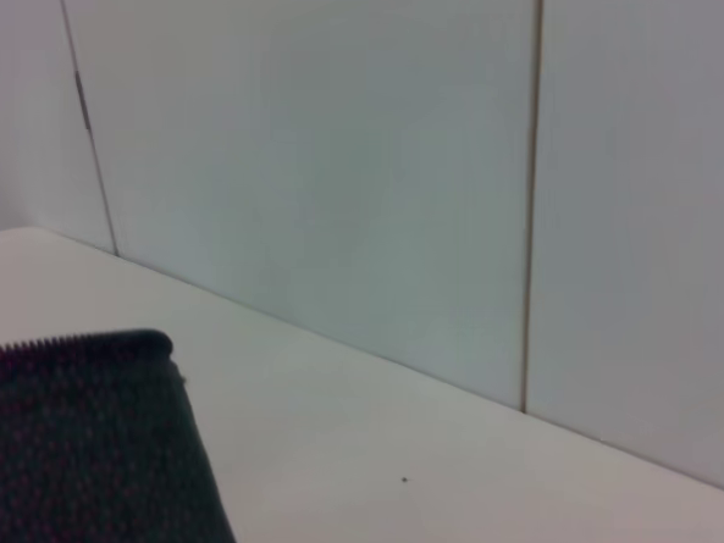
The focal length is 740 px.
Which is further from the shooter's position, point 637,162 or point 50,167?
point 50,167

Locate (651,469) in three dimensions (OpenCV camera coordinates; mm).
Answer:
(132, 90, 338)

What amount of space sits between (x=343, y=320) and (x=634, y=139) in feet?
0.71

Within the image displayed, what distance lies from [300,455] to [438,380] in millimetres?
93

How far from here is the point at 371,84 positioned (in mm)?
369

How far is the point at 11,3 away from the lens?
58.7cm

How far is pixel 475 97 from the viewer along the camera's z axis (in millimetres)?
327

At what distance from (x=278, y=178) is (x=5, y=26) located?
1.035 ft

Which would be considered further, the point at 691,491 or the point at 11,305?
the point at 11,305

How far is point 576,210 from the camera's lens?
1.027 ft

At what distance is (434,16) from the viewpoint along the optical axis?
0.33m

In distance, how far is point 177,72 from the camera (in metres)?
0.48

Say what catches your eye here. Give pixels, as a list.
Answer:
- dark bag fabric (86, 459)

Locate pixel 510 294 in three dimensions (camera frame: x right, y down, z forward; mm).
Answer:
(71, 11, 353)

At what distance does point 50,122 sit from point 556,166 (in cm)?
45.1

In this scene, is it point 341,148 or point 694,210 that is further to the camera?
point 341,148

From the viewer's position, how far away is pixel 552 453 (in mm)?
354

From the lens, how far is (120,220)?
23.78 inches
